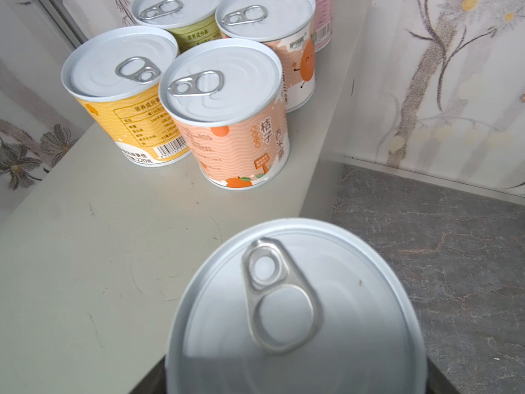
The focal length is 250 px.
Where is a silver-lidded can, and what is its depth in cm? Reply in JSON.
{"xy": [295, 355], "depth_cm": 7.3}
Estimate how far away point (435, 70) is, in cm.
44.3
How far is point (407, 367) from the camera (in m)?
0.07
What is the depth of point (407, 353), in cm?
7.1
